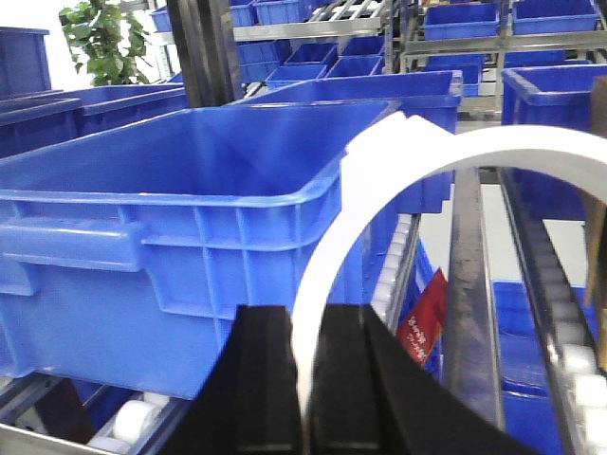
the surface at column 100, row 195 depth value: 11.3 inches
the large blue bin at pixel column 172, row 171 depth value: 25.7 inches
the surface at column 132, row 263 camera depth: 11.2 inches
